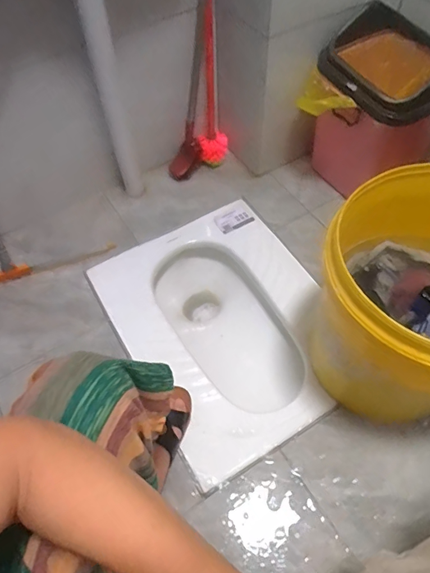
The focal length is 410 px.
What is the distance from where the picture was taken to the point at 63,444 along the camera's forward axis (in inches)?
11.15

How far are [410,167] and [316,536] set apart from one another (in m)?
0.580

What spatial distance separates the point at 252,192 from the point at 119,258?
0.375m

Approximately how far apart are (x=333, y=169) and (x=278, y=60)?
1.006 feet

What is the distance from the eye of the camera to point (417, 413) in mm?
684

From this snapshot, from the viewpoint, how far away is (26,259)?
935 mm

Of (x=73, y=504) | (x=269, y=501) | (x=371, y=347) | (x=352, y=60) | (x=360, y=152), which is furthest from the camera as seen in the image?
(x=360, y=152)

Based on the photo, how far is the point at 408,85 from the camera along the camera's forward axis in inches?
36.74

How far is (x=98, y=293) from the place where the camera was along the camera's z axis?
89.4 cm

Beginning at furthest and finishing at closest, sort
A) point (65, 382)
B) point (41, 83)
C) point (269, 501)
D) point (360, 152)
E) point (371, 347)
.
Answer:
1. point (360, 152)
2. point (41, 83)
3. point (269, 501)
4. point (371, 347)
5. point (65, 382)

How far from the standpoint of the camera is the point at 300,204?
1.033 meters

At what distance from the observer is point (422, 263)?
0.700 metres

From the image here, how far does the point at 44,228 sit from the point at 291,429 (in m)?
0.699

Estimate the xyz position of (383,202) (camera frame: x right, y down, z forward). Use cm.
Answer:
(29.1, -14.6, 70.5)

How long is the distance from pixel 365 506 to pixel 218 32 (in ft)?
3.252

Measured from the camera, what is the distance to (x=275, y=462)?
0.711 metres

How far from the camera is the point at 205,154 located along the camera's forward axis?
1075mm

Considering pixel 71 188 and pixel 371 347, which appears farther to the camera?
pixel 71 188

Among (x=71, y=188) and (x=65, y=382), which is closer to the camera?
(x=65, y=382)

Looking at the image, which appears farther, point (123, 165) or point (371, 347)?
point (123, 165)

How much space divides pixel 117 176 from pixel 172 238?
222mm

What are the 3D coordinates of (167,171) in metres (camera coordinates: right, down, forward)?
(-0.124, -0.301, 1.066)

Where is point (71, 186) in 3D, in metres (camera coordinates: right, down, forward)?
(-0.351, -0.245, 1.001)
